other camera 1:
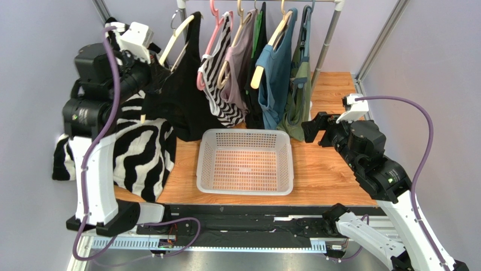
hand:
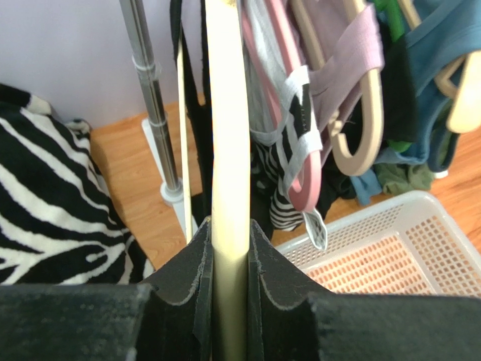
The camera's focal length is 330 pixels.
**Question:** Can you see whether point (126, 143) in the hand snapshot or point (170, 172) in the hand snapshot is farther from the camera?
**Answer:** point (126, 143) in the hand snapshot

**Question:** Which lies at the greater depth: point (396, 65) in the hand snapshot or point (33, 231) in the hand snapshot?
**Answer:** point (33, 231) in the hand snapshot

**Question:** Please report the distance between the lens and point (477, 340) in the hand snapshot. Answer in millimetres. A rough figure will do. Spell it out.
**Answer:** thirty-one millimetres

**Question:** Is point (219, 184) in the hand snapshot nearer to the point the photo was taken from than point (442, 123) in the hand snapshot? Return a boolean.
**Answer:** true

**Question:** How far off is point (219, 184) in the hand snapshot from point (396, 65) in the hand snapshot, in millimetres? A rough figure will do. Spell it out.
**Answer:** two hundred seventy-six millimetres

